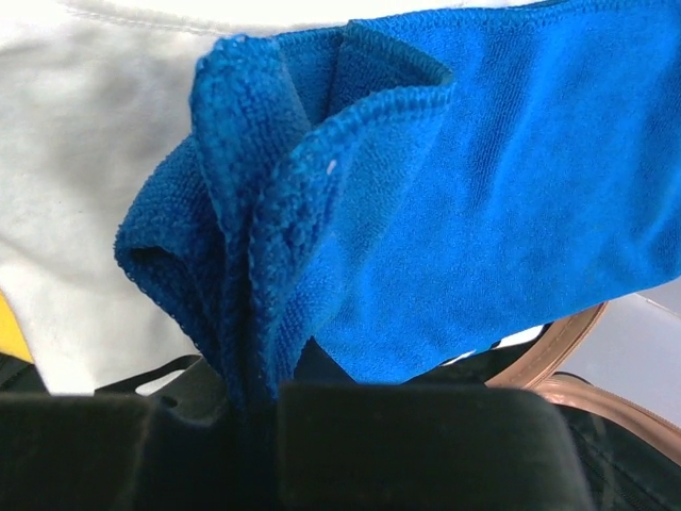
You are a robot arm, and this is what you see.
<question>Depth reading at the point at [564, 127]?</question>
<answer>about 18.4 cm</answer>
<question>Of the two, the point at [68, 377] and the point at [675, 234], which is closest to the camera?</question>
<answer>the point at [68, 377]</answer>
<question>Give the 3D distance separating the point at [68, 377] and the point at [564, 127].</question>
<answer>about 20.9 cm</answer>
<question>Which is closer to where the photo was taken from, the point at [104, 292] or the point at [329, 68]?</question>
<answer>the point at [329, 68]</answer>
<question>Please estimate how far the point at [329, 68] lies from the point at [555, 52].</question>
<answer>about 8.4 cm</answer>
